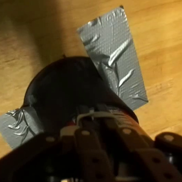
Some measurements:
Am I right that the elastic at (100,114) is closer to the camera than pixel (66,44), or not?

yes

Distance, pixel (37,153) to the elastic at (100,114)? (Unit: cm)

Somewhere around 6.3 cm.

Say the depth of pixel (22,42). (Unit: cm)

Pixel (22,42) sits about 22.1 cm away.

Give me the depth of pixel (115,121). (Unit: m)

0.148 m or so.

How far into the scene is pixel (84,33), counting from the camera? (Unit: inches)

Depth: 9.5 in.

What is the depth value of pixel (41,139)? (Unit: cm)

Roughly 11.6 cm from the viewpoint.

